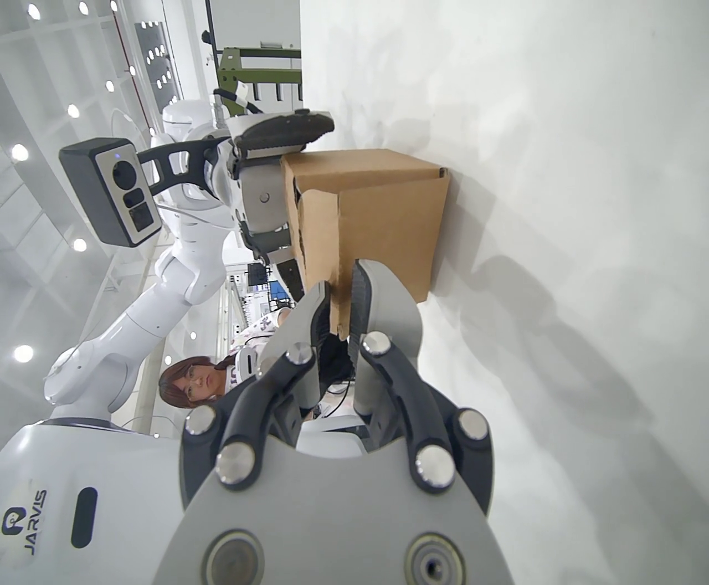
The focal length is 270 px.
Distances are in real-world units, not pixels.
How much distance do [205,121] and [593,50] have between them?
12.14 inches

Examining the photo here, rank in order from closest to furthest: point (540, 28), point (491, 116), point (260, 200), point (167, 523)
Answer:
point (540, 28)
point (491, 116)
point (260, 200)
point (167, 523)

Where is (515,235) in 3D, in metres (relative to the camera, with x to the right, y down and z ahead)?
(0.070, -0.019, 0.107)

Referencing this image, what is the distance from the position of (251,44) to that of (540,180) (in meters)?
1.581

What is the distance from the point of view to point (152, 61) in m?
5.035

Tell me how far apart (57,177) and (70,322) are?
2.306 m

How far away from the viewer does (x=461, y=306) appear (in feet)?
0.495

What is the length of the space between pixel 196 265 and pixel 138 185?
0.330 m

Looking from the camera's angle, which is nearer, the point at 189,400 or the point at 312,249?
the point at 312,249

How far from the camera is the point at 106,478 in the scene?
33.8 cm

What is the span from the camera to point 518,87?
93 millimetres

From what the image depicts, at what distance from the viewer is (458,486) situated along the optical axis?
2.13 inches

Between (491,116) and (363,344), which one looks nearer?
(363,344)

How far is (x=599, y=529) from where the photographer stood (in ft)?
0.275

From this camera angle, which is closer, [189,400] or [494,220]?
[494,220]

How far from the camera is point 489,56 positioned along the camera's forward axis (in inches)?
4.00

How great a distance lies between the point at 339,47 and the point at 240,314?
649.2cm

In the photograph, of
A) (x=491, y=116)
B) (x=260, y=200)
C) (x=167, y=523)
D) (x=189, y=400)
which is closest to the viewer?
(x=491, y=116)

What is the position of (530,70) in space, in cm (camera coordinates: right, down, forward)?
(6.5, -7.4, 8.7)

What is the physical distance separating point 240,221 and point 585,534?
0.270 meters

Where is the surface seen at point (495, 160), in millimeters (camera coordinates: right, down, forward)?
(64, -51, 110)

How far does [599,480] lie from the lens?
3.32 inches

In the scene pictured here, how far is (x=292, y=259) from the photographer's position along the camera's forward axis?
0.752 ft
